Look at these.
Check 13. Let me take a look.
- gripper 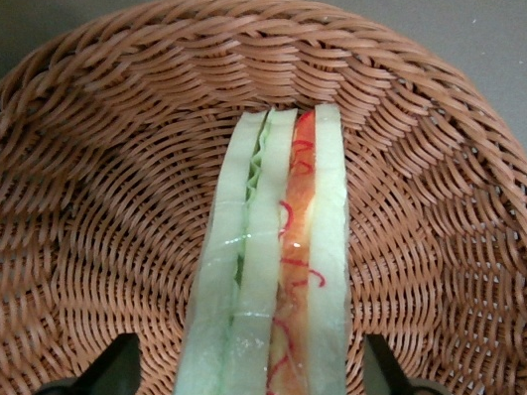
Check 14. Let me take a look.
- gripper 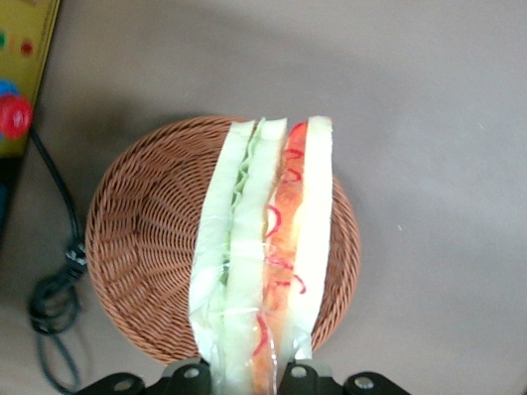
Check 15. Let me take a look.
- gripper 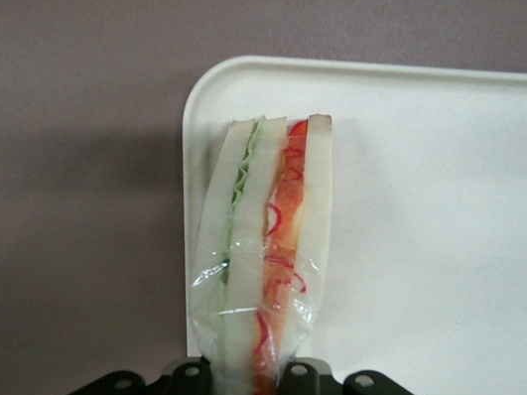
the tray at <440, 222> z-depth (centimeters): 21.0
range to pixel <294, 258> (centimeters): 12.8
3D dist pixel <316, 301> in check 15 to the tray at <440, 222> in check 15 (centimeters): 11.9
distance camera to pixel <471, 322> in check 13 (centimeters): 19.0
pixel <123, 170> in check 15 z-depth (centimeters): 20.6
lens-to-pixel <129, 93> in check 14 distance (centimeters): 44.0
